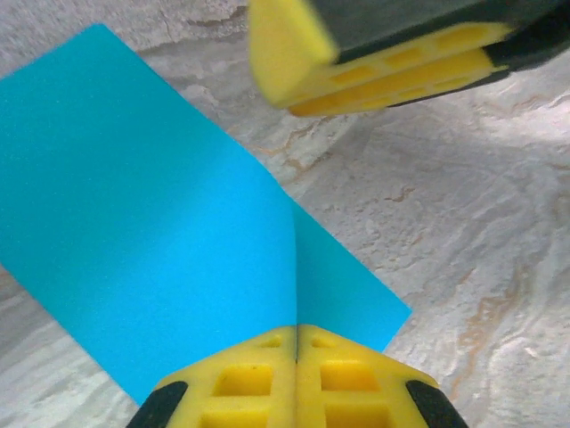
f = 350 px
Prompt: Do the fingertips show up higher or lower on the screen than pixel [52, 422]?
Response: Higher.

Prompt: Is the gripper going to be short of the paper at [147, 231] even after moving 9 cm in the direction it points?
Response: No.

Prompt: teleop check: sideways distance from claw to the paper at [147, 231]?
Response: Left by 6 cm.

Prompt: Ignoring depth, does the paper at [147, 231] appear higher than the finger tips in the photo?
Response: Yes.

